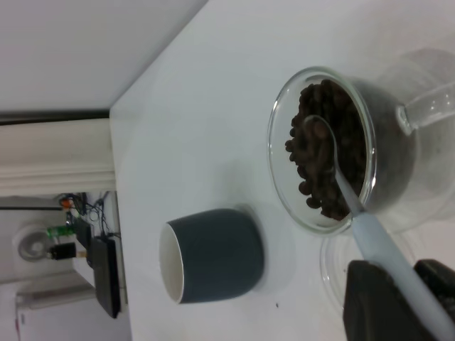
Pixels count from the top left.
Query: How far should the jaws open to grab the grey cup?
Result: 11.1 cm
